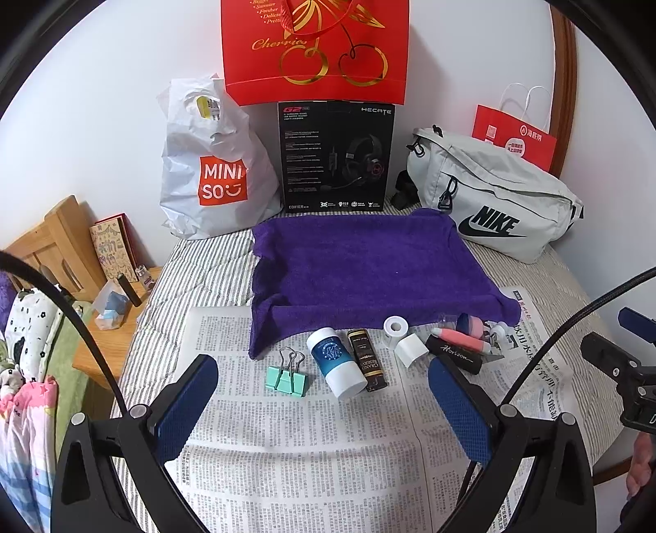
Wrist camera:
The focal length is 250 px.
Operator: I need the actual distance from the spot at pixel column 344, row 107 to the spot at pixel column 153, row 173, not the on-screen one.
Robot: 48.3 cm
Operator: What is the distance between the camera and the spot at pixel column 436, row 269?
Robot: The camera is 38.1 cm from the spot at pixel column 436, row 269.
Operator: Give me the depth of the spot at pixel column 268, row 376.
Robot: I'd say 25.2 cm.
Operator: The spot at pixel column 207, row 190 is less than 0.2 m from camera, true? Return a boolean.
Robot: False
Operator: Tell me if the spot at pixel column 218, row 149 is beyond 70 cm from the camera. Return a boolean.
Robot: False
